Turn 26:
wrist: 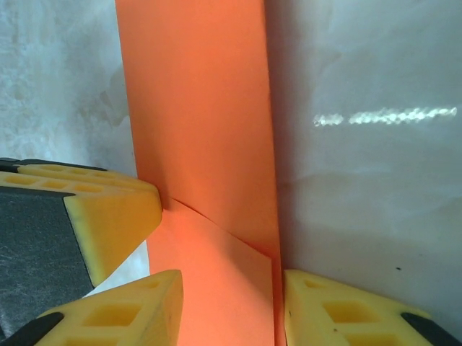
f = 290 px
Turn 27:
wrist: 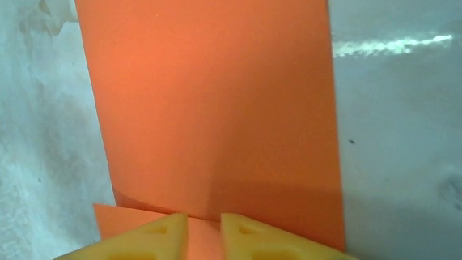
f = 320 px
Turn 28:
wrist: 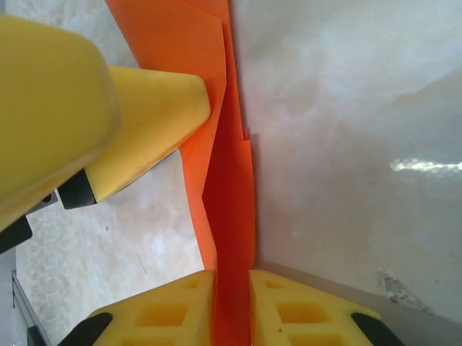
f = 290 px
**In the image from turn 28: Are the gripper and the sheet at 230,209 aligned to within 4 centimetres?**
yes

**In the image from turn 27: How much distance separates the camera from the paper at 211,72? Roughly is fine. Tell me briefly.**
Looks like 9 centimetres.

